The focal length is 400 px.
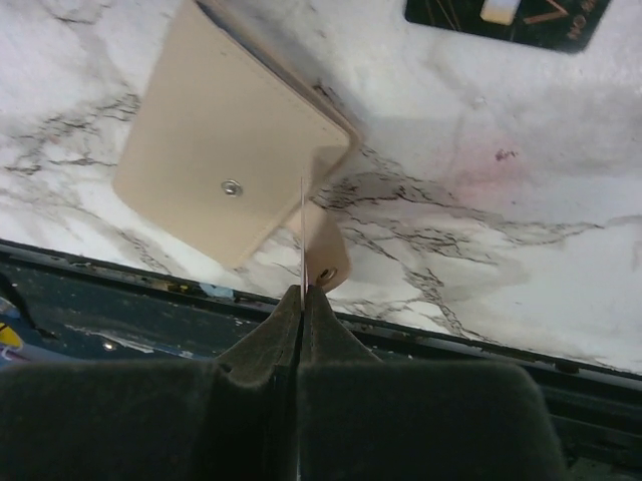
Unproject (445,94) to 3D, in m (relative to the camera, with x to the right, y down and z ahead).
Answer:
(0.042, -0.051, 0.134)

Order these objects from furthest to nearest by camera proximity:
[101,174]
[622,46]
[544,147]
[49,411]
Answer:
[101,174]
[544,147]
[622,46]
[49,411]

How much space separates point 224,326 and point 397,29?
21.8cm

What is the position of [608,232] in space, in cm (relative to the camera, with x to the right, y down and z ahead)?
(10.8, -0.4, 14.8)

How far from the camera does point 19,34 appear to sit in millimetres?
170

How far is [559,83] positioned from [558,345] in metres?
0.129

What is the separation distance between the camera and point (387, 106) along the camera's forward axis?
0.469 ft

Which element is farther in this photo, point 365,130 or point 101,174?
point 101,174

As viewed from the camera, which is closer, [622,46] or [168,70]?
[622,46]

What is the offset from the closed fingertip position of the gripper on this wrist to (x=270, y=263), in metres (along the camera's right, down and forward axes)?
(-0.023, -0.008, 0.068)

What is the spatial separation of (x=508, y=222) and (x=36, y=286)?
35.9cm

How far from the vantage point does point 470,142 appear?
14.2cm

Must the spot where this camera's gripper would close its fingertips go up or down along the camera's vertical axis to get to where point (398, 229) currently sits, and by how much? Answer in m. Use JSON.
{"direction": "up", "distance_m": 0.025}

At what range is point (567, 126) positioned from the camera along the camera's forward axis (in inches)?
5.08

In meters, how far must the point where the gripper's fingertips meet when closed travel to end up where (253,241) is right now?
0.052

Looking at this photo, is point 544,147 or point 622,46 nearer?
point 622,46

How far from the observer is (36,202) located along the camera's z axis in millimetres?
247

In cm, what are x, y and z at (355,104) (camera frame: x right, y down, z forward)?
(1.2, -5.1, 14.6)

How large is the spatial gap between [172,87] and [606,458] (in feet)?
0.993

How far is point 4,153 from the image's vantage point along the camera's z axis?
0.226 meters

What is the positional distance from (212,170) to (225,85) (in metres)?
0.038

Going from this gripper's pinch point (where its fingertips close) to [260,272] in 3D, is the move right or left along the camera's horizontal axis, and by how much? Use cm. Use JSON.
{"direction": "left", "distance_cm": 3.0}

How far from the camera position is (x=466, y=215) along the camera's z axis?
162 millimetres

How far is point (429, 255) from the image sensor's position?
0.181 m

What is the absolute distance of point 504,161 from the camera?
0.469 feet

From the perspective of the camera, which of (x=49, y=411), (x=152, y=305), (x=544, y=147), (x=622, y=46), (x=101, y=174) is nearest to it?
(x=49, y=411)

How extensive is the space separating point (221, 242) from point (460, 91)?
0.411 ft
